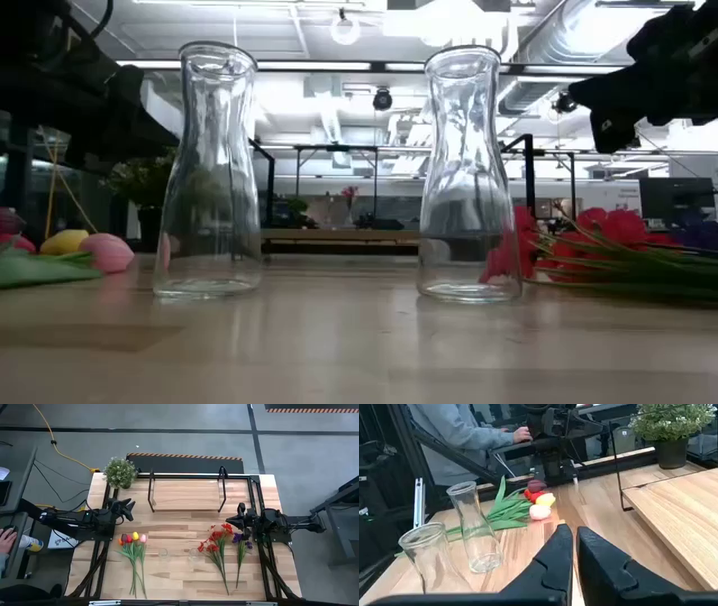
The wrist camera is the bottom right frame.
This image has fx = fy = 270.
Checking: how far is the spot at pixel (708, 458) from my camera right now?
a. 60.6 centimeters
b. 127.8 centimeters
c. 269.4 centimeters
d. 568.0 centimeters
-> a
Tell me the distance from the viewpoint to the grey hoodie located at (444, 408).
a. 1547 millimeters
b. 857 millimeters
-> b
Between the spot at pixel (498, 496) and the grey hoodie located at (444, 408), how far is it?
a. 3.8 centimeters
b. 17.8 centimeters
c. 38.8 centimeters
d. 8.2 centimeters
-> c
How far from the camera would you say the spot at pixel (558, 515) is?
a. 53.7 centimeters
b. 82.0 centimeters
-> a
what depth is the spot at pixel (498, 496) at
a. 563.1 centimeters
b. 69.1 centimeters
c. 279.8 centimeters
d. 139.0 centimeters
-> b
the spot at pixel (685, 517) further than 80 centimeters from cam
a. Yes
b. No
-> b
